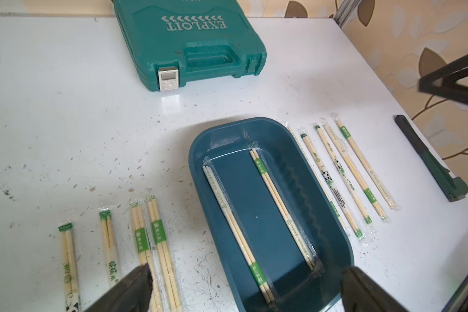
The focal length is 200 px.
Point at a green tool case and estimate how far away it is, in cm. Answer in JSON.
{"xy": [192, 37], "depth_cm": 34.9}
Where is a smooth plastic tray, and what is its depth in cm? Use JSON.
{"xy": [308, 295], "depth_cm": 26.2}
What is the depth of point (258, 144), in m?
0.349
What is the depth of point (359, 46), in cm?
68.6
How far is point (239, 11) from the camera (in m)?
0.421
